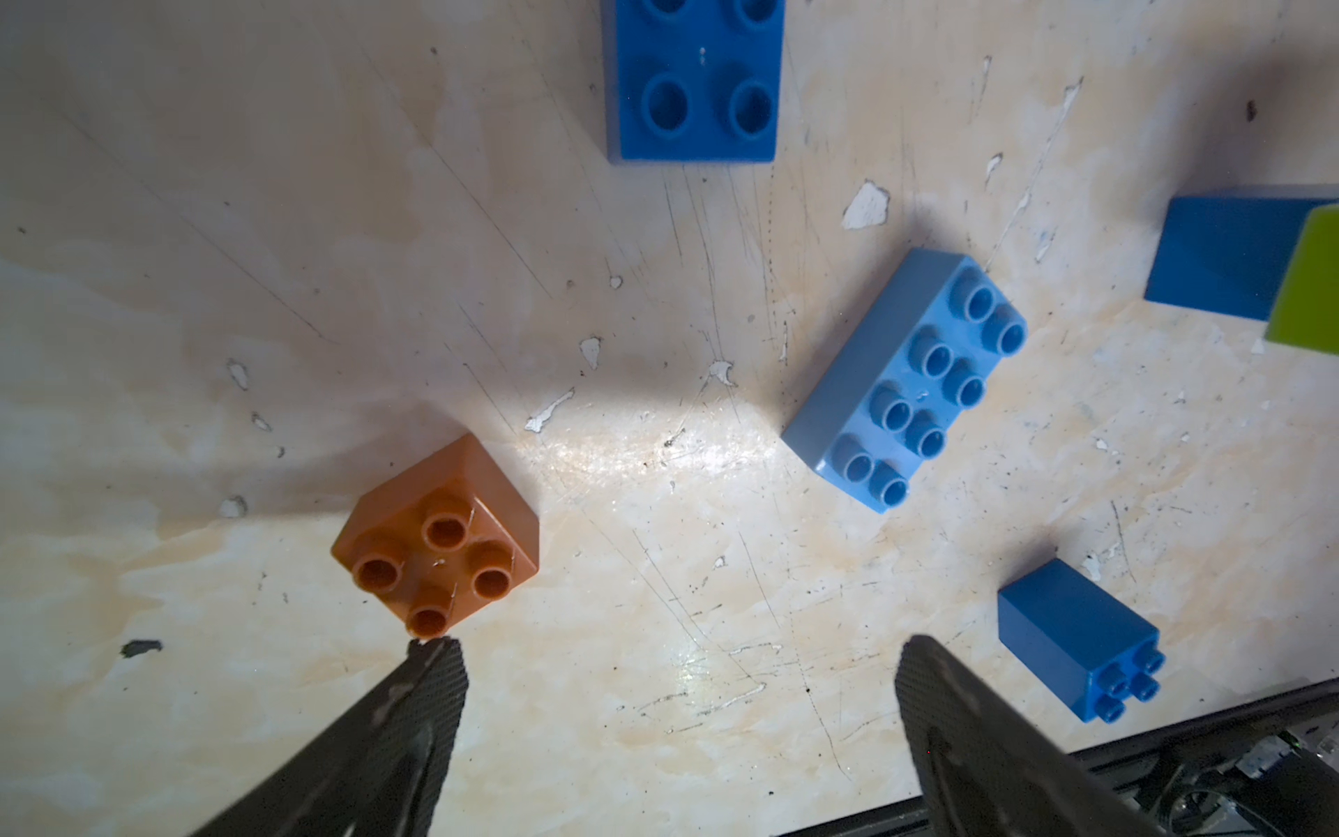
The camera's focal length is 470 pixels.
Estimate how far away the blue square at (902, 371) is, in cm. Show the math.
True size: about 3.6 cm
Endpoints: (852, 334), (958, 414)
Size in the image = sqrt((958 - 852)^2 + (414 - 334)^2) = 133 px
Depth = focal length * true size / size in the image = 470 * 3.6 / 133 = 12.7 cm
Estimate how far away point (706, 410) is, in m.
0.131
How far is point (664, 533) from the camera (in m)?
0.142
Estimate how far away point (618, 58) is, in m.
0.080
